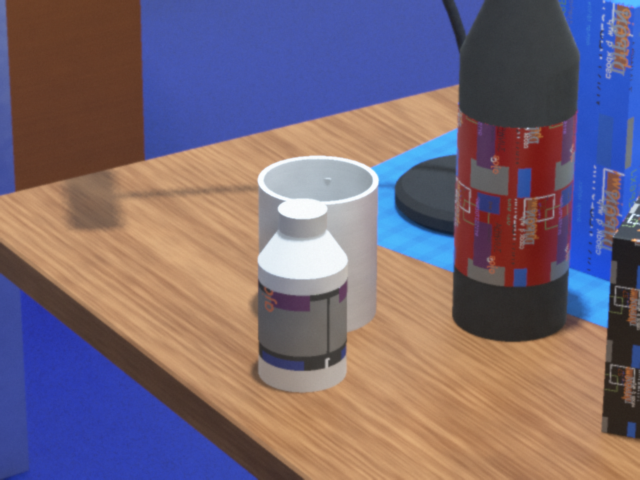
<question>Give an estimate of the distance between the spot at pixel x=523, y=221 and the bottle at pixel x=302, y=302.</question>
<answer>0.16 m.</answer>
<question>Work out how far the bottle at pixel x=302, y=302 is from the camera's viewpoint.</question>
<answer>1.54 m.</answer>
<question>How much farther into the scene does the spot at pixel x=66, y=60 lie than the spot at pixel x=321, y=295?</question>
<answer>2.49 m.</answer>
<question>Can you measure the spot at pixel x=534, y=334 to the spot at pixel x=511, y=407?</question>
<answer>0.09 m.</answer>
<question>Tell me the distance from the viewpoint to the spot at pixel x=511, y=407.</question>
<answer>1.55 m.</answer>
